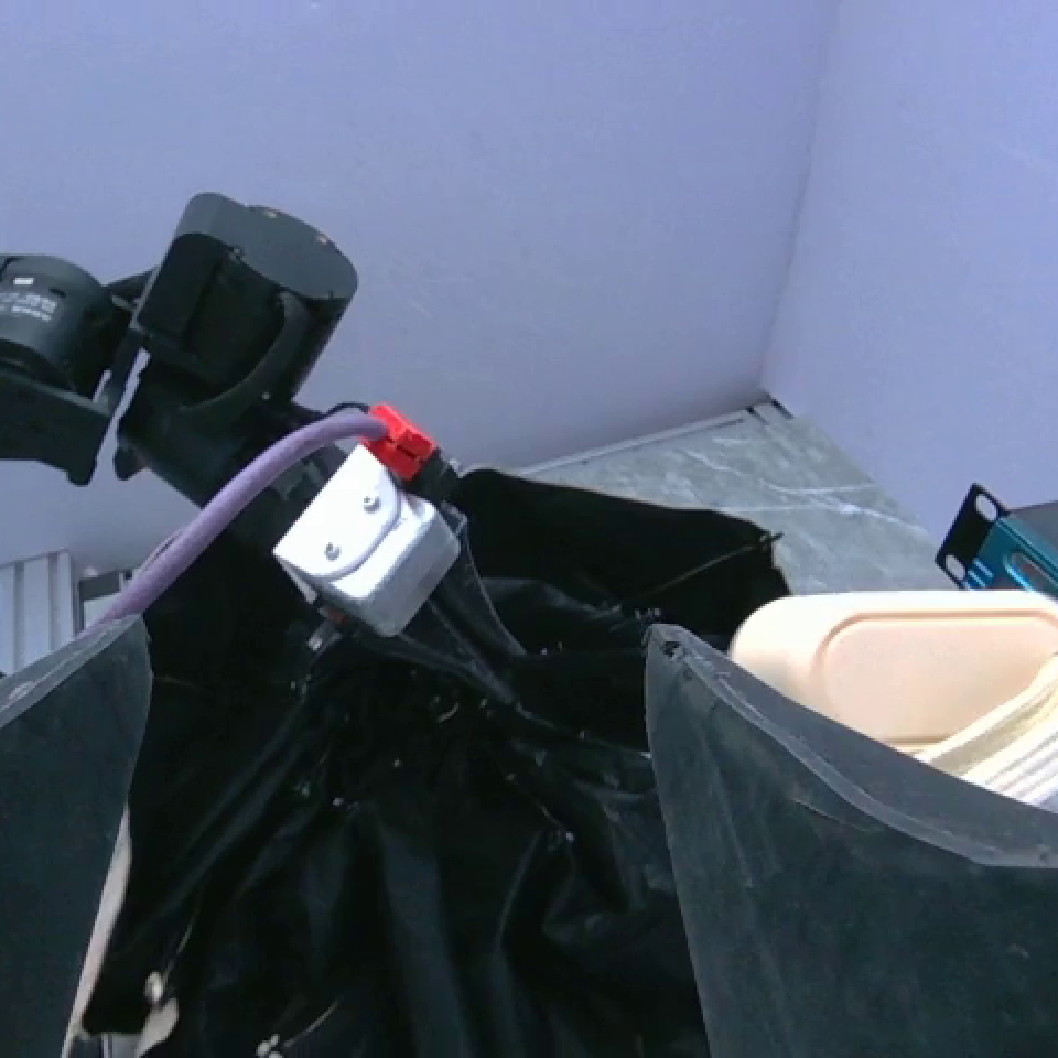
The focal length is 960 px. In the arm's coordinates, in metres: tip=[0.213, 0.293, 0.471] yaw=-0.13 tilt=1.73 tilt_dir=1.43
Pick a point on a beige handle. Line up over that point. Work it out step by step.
Beige handle: pixel (911, 662)
Where the gripper would land: (440, 993)
Gap right in the picture: about 0.088 m
Gap up in the picture: about 0.008 m
Picture right, in the arm's axes = (cos(yaw), sin(yaw)) = (cos(-0.13), sin(-0.13)) = (0.992, -0.130)
Picture up, in the arm's axes = (-sin(yaw), cos(yaw)) = (0.130, 0.992)
Move = gap right * picture right + gap up * picture up = 0.088 * (0.992, -0.130) + 0.008 * (0.130, 0.992) = (0.088, -0.004) m
Target = tip + move = (0.213, 0.293) + (0.088, -0.004) = (0.301, 0.289) m
Length of the move = sqrt(0.088^2 + (-0.004)^2) = 0.088 m
Lined up to begin with (within 0.02 m)? 0.088 >= 0.02, so no
